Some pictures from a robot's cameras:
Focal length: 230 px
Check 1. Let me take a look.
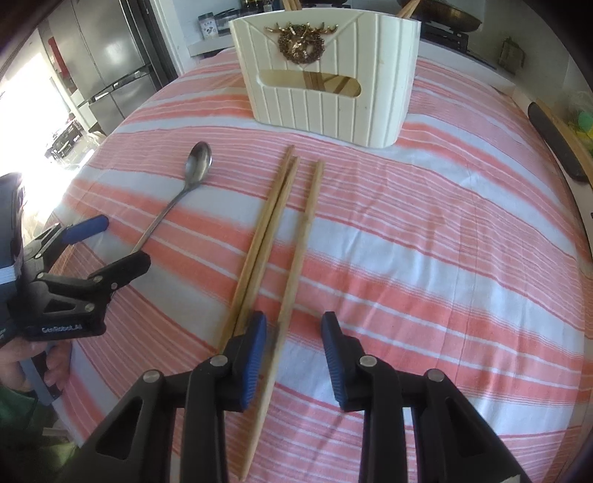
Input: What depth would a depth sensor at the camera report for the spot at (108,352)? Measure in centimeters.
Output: The camera sees the spot at (108,352) at a depth of 12.5 cm.
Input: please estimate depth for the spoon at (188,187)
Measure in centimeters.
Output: The z-distance from the camera to the spoon at (188,187) is 18.2 cm.
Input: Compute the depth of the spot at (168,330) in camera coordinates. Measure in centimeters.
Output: The camera is separated from the spot at (168,330) by 13.0 cm.
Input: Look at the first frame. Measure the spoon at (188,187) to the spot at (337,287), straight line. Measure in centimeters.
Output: The distance of the spoon at (188,187) from the spot at (337,287) is about 15.2 cm.
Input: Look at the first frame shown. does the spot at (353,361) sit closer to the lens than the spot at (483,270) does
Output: yes
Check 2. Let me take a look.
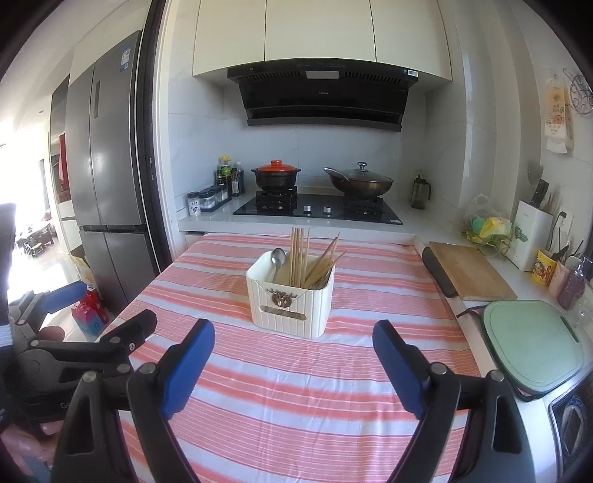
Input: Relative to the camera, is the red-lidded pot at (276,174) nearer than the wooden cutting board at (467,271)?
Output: no
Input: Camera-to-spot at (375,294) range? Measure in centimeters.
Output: From the viewpoint of this photo, the spot at (375,294) is 56.1 cm away.
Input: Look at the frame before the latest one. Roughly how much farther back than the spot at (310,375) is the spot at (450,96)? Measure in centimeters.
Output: From the camera, the spot at (450,96) is more distant than the spot at (310,375) by 11.5 cm.
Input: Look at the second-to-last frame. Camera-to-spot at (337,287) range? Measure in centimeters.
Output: The spot at (337,287) has a depth from the camera of 13.3 cm.
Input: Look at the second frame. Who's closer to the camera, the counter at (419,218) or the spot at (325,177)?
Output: Between the spot at (325,177) and the counter at (419,218), the nearer to the camera turns out to be the counter at (419,218).
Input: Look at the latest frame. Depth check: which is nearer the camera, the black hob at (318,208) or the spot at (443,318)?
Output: Looking at the black hob at (318,208) and the spot at (443,318), what sits nearer the lens is the spot at (443,318).
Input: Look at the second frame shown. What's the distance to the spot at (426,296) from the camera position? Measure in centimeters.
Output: The image puts the spot at (426,296) at a depth of 54.9 cm.
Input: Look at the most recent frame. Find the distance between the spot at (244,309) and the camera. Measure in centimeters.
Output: The z-distance from the camera to the spot at (244,309) is 52.2 cm.
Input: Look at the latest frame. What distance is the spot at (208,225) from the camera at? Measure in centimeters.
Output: Measured from the camera, the spot at (208,225) is 93.5 cm away.
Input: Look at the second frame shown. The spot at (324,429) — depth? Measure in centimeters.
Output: The spot at (324,429) sits 27.2 cm from the camera.
